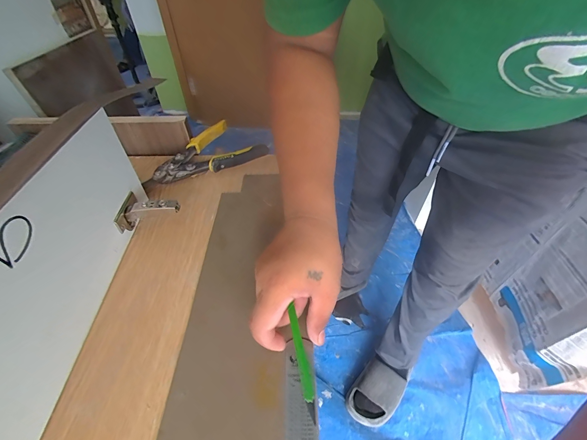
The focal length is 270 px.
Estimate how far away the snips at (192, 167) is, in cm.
50.3
